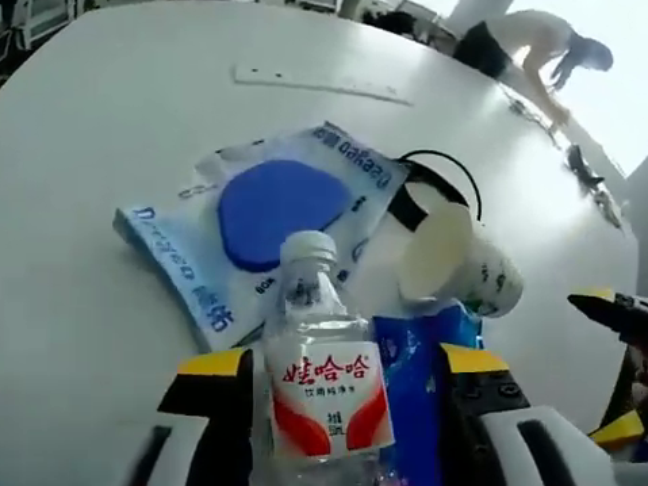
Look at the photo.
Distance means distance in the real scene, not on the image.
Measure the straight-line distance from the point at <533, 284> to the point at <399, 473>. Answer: ~25.9 centimetres
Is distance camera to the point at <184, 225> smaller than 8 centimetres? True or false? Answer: false
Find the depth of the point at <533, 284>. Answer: ~26.5 centimetres
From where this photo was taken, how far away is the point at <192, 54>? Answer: ~32.0 centimetres
